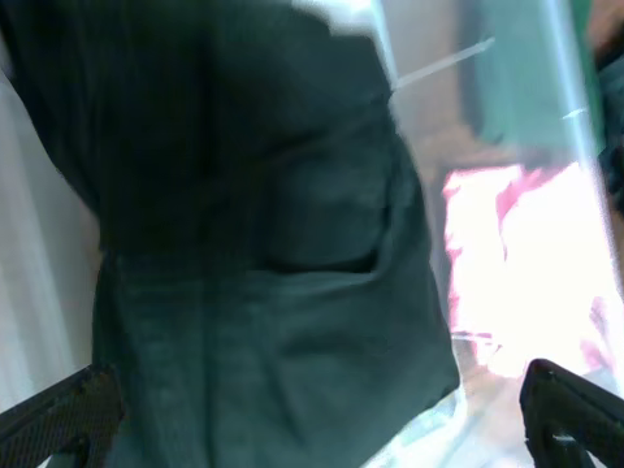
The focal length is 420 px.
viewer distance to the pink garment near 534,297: 34.3 cm
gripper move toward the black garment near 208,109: Left by 6.1 cm, then up by 2.8 cm, then forward by 18.8 cm
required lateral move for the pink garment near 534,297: Right
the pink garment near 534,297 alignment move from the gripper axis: Right by 18.3 cm, then down by 12.4 cm
